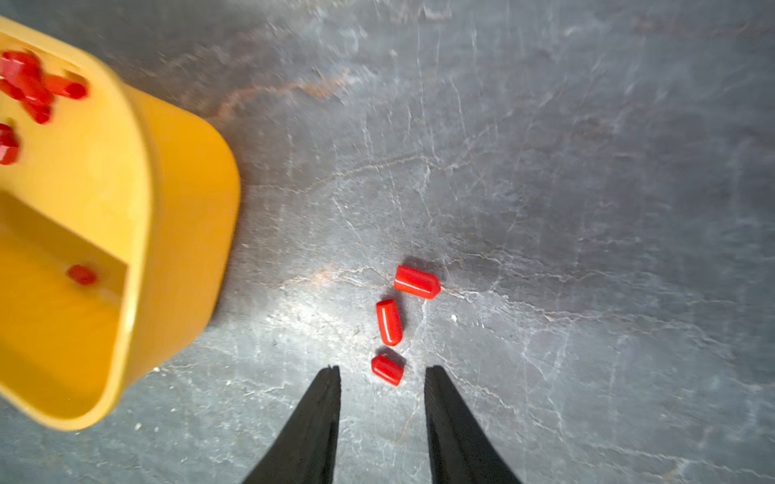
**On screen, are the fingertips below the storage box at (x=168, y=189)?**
Yes.

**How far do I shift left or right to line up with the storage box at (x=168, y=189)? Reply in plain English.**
To line the gripper up with the storage box at (x=168, y=189), it needs to move 0.089 m left.

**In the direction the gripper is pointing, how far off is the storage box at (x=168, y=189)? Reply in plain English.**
The remaining forward travel before the fingers are even with the storage box at (x=168, y=189) is 0.044 m.

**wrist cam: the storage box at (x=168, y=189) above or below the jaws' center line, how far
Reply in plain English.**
The up/down offset of the storage box at (x=168, y=189) from the tool axis, in the gripper frame, is 0.053 m up.

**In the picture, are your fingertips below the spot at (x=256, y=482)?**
No.

